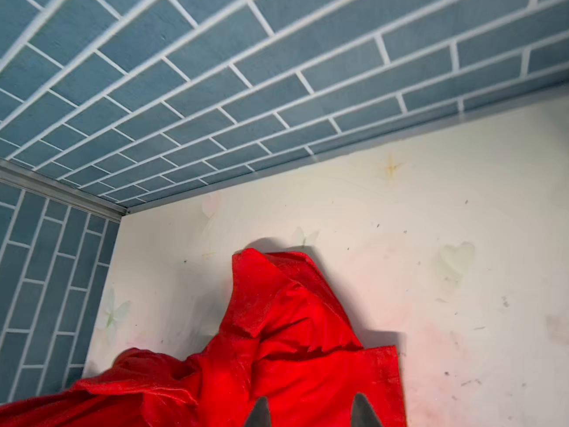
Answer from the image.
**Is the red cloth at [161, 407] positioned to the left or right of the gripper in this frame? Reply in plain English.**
The answer is left.

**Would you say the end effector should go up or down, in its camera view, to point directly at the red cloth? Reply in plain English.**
Go down.

